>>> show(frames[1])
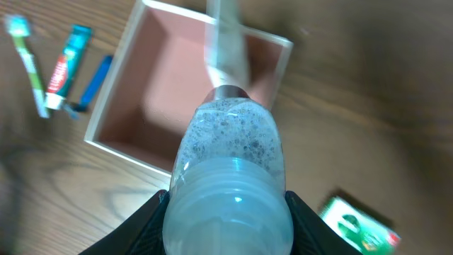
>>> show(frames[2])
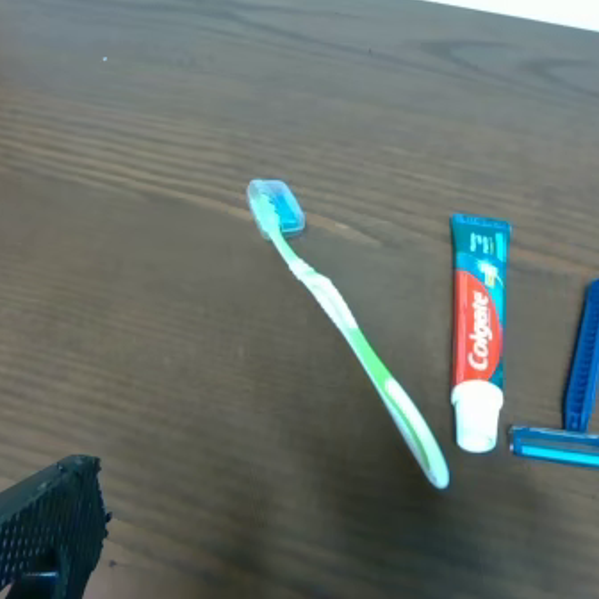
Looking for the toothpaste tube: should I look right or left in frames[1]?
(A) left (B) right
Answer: A
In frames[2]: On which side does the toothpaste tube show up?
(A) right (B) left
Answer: A
